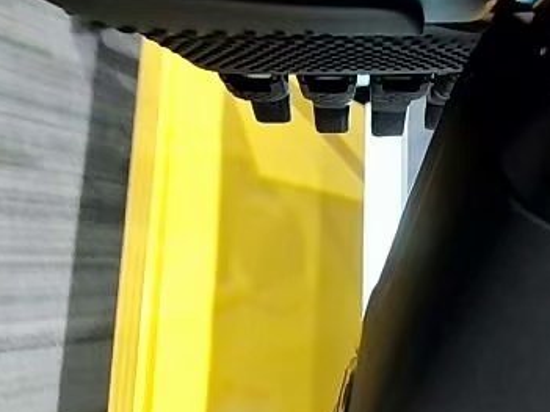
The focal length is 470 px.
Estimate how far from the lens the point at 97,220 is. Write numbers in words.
Seventy-one centimetres
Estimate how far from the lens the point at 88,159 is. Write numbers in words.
Seventy centimetres
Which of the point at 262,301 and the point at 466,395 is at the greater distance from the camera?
The point at 262,301
